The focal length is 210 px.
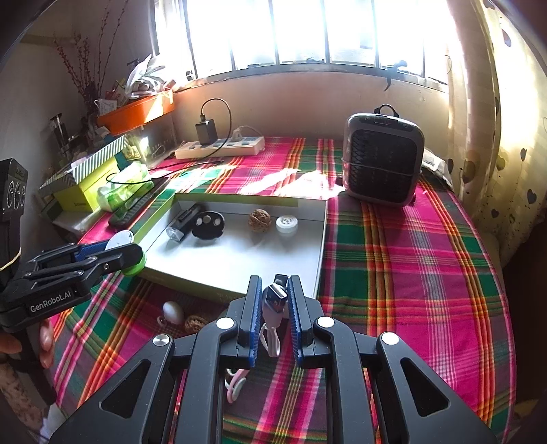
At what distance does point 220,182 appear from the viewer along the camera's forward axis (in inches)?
15.44

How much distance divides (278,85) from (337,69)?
17.4 cm

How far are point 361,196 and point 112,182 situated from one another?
1.667ft

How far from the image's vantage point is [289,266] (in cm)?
23.1

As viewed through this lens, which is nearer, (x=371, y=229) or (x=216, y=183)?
(x=371, y=229)

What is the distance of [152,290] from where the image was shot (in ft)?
0.726

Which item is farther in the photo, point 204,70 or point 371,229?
point 204,70

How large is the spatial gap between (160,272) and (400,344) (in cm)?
21.2

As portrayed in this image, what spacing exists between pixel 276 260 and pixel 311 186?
166mm

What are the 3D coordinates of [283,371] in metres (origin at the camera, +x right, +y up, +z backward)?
(0.010, -0.121, -0.149)

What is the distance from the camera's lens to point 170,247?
27.1 cm

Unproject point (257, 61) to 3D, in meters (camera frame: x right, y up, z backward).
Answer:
(-0.042, 0.493, -0.474)

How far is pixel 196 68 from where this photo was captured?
511mm

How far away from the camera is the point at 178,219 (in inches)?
11.05

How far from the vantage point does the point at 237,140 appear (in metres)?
0.501

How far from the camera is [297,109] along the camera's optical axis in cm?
52.8

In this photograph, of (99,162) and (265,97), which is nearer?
(99,162)

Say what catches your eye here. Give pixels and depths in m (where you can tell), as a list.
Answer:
- plaid-covered counter [409, 273]: 0.201 m
- white USB cable [273, 301]
